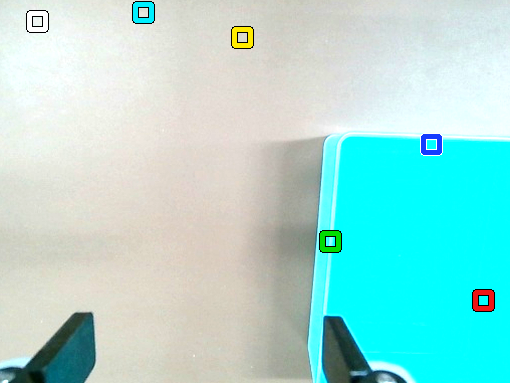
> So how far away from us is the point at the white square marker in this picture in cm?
About 44.1 cm.
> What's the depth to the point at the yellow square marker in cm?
About 45.6 cm.
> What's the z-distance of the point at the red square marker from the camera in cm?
About 51.8 cm.
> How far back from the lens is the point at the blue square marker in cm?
About 49.5 cm.
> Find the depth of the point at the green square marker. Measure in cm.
About 41.1 cm.
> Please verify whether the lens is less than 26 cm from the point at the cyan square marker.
No.
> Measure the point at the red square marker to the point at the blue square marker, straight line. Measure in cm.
About 21.7 cm.
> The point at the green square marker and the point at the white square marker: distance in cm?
About 42.2 cm.
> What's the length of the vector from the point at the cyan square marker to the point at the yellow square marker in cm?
About 12.1 cm.
